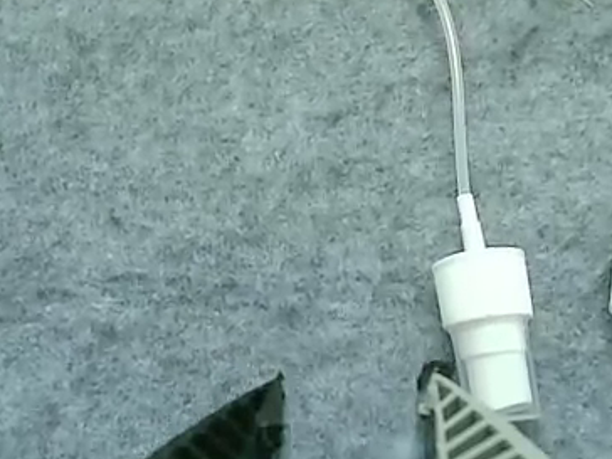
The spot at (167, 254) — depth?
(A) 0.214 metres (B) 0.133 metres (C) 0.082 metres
A
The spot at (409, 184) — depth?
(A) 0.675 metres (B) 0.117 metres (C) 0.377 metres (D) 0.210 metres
D
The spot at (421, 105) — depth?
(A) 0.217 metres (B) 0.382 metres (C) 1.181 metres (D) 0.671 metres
A
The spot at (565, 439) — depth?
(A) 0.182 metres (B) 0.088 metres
A
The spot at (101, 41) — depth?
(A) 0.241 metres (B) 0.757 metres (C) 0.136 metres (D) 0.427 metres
A
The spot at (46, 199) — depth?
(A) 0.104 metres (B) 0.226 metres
B
